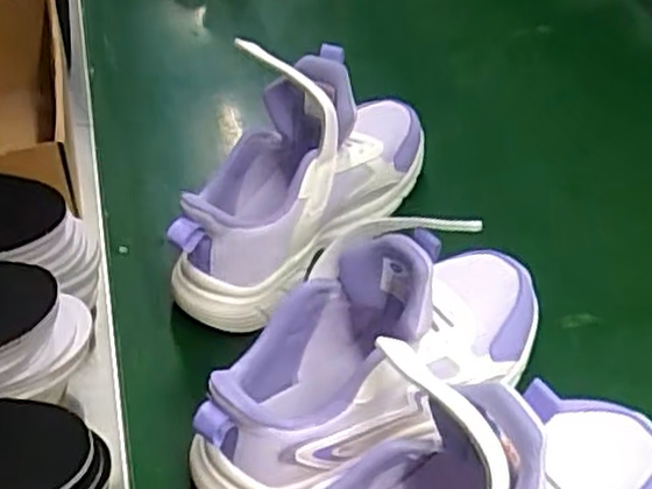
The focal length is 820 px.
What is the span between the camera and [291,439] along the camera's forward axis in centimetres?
44.3

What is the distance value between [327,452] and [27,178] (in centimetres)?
25.7

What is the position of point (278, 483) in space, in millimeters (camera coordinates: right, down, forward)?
(-27, 133, 460)

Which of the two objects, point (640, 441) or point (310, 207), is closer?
point (640, 441)

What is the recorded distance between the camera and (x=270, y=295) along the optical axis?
564 mm

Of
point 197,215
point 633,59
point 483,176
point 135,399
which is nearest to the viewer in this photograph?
point 197,215

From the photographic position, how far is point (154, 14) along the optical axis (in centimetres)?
89.2

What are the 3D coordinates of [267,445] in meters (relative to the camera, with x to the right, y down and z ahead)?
(-0.032, 0.108, 0.444)

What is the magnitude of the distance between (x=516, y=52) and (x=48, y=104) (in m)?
0.438

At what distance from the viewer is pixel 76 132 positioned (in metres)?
0.687

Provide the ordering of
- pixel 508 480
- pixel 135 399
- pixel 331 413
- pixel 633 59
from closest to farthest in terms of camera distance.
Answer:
pixel 508 480
pixel 331 413
pixel 135 399
pixel 633 59

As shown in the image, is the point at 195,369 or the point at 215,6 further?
the point at 215,6

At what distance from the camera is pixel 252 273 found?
1.856ft

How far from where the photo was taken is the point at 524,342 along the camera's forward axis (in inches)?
21.64

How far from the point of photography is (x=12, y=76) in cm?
66.7

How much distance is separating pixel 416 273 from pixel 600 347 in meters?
0.201

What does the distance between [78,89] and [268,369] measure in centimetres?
37.0

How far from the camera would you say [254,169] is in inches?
24.43

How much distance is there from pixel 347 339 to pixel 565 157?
0.290 meters

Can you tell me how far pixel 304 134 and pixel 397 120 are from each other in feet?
0.274

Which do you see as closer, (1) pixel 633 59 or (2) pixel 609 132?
(2) pixel 609 132

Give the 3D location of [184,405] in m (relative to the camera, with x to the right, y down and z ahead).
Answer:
(-0.097, 0.110, 0.552)

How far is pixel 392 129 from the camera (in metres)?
0.655
